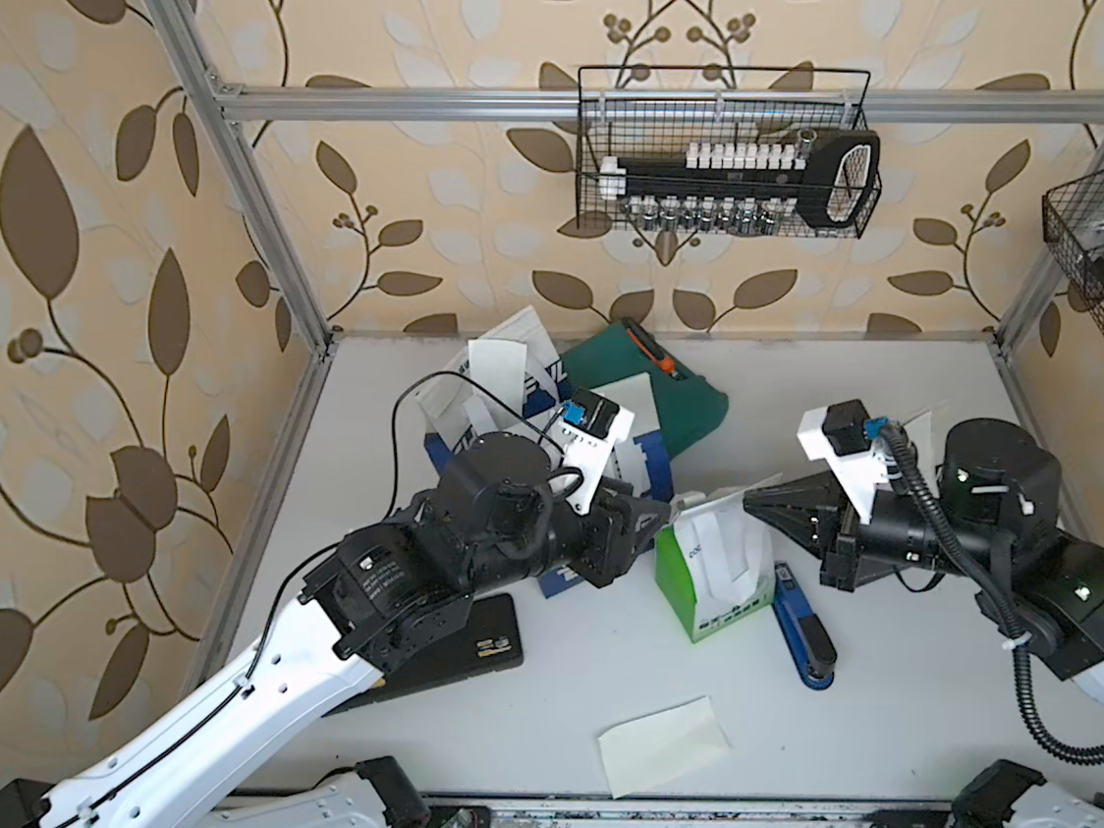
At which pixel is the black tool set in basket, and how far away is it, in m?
(830, 177), 0.854 m
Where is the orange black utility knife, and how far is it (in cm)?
(634, 329), 110.2 cm
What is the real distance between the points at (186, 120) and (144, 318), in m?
0.273
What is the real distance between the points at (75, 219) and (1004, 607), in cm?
90.0
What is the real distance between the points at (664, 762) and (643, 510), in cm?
38.2
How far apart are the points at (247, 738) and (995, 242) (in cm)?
115.2
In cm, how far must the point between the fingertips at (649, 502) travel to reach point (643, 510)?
6.8
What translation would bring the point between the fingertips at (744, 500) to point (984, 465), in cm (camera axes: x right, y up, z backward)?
13.5, 4.2, 14.6
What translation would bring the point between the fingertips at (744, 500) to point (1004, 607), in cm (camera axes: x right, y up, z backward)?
15.1, -5.4, 13.9
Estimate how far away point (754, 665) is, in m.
0.887
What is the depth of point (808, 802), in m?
0.785
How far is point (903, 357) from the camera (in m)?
1.221
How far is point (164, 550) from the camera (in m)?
0.867
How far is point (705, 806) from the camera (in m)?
0.793
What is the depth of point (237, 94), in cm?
92.0
